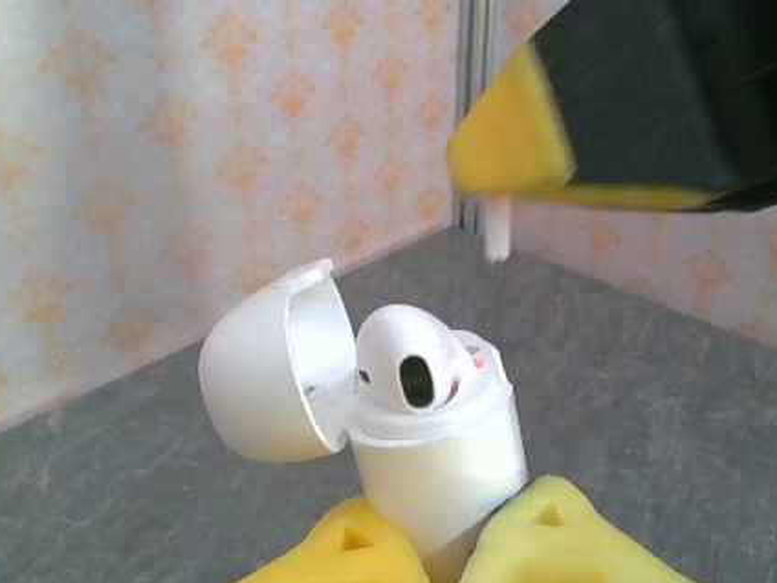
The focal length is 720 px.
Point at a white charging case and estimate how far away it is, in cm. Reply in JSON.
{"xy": [438, 457], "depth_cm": 7.9}
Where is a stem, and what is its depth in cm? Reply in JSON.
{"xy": [497, 228], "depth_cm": 19.7}
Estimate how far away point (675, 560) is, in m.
0.503
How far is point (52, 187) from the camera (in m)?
0.588
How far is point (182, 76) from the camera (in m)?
0.647
